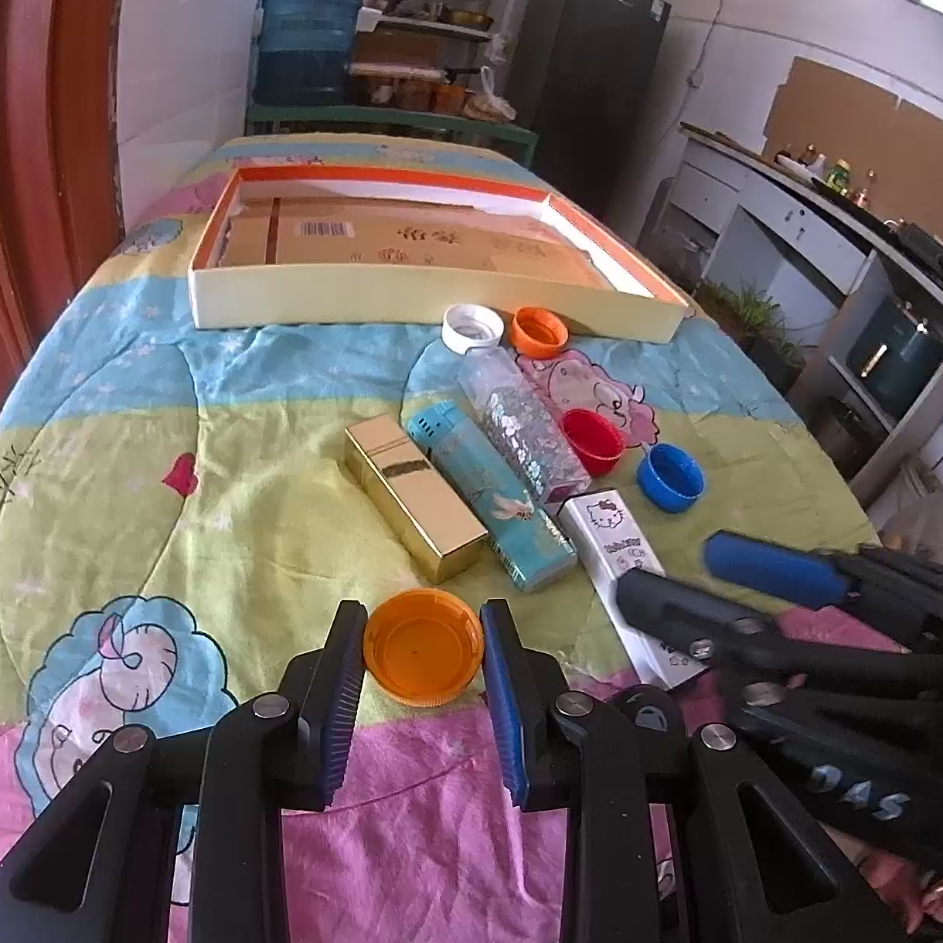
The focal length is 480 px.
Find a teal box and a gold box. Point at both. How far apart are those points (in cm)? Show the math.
Teal box: pixel (487, 496), depth ≈ 16.4 cm
Gold box: pixel (414, 496), depth ≈ 15.1 cm
Offset in the image plane ≈ 2.5 cm
Depth offset = 16.4 - 15.1 = 1.3 cm
Total distance = √(offset in the image plane² + depth offset²) = √(2.5² + 1.3²) = 2.8 cm
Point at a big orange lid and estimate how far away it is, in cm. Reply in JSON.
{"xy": [424, 645], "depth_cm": 11.8}
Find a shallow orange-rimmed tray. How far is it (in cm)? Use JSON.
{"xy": [428, 312], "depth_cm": 24.0}
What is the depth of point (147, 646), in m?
0.117
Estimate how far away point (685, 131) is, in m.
1.111
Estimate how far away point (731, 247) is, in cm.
118.7
